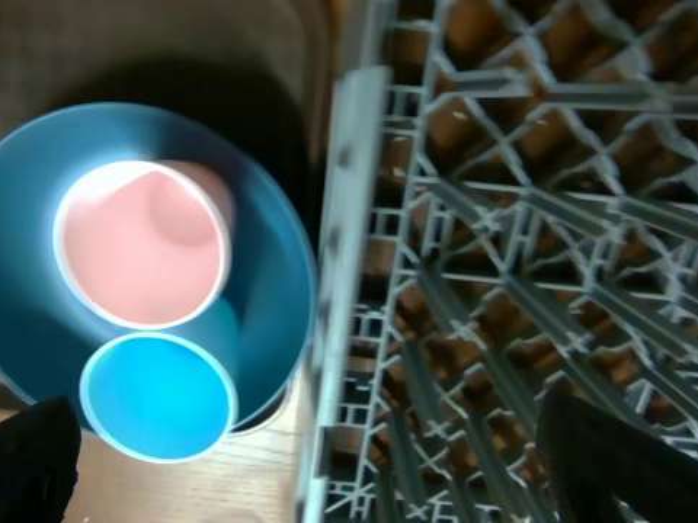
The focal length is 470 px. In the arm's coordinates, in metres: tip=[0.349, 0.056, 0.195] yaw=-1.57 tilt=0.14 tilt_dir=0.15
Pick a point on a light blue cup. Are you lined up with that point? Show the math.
Light blue cup: at (157, 390)
Where the gripper would land: (303, 242)
Gap right in the picture ≈ -0.083 m
Gap up in the picture ≈ -0.092 m
Picture right, in the arm's axes = (cos(yaw), sin(yaw)) = (cos(-1.57), sin(-1.57)) = (0.001, -1.000)
Picture up, in the arm's axes = (-sin(yaw), cos(yaw)) = (1.000, 0.001)
Move = gap right × picture right + gap up × picture up = -0.083 × (0.001, -1.000) + (-0.092) × (1.000, 0.001) = (-0.092, 0.083) m
Goal = tip + move = (0.349, 0.056) + (-0.092, 0.083) = (0.257, 0.139) m
Length of the move = √((-0.092)² + 0.083²) = 0.124 m
Lined up (within 0.02 m)? 0.124 ≥ 0.02, so no
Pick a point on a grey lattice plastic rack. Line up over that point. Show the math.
Grey lattice plastic rack: at (544, 247)
Where the gripper would land: (303, 242)
Gap right in the picture ≈ 0.144 m
Gap up in the picture ≈ -0.013 m
Picture right, in the arm's axes = (cos(yaw), sin(yaw)) = (cos(-1.57), sin(-1.57)) = (0.001, -1.000)
Picture up, in the arm's axes = (-sin(yaw), cos(yaw)) = (1.000, 0.001)
Move = gap right × picture right + gap up × picture up = 0.144 × (0.001, -1.000) + (-0.013) × (1.000, 0.001) = (-0.013, -0.144) m
Goal = tip + move = (0.349, 0.056) + (-0.013, -0.144) = (0.336, -0.088) m
Length of the move = √((-0.013)² + (-0.144)²) = 0.145 m
Lined up already (within 0.02 m)? 0.145 ≥ 0.02, so no
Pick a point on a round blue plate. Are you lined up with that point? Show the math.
Round blue plate: at (37, 333)
Where the gripper would land: (303, 242)
Gap right in the picture ≈ -0.167 m
Gap up in the picture ≈ -0.071 m
Picture right, in the arm's axes = (cos(yaw), sin(yaw)) = (cos(-1.57), sin(-1.57)) = (0.001, -1.000)
Picture up, in the arm's axes = (-sin(yaw), cos(yaw)) = (1.000, 0.001)
Move = gap right × picture right + gap up × picture up = -0.167 × (0.001, -1.000) + (-0.071) × (1.000, 0.001) = (-0.071, 0.167) m
Goal = tip + move = (0.349, 0.056) + (-0.071, 0.167) = (0.278, 0.223) m
Length of the move = √((-0.071)² + 0.167²) = 0.181 m
Lined up (within 0.02 m)? 0.181 ≥ 0.02, so no
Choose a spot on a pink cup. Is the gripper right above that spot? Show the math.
Pink cup: at (144, 215)
Where the gripper would land: (303, 242)
Gap right in the picture ≈ -0.093 m
Gap up in the picture ≈ 0.005 m
Picture right, in the arm's axes = (cos(yaw), sin(yaw)) = (cos(-1.57), sin(-1.57)) = (0.001, -1.000)
Picture up, in the arm's axes = (-sin(yaw), cos(yaw)) = (1.000, 0.001)
Move = gap right × picture right + gap up × picture up = -0.093 × (0.001, -1.000) + 0.005 × (1.000, 0.001) = (0.005, 0.093) m
Goal = tip + move = (0.349, 0.056) + (0.005, 0.093) = (0.354, 0.149) m
Length of the move = √(0.005² + 0.093²) = 0.093 m
Lined up (within 0.02 m)? 0.093 ≥ 0.02, so no
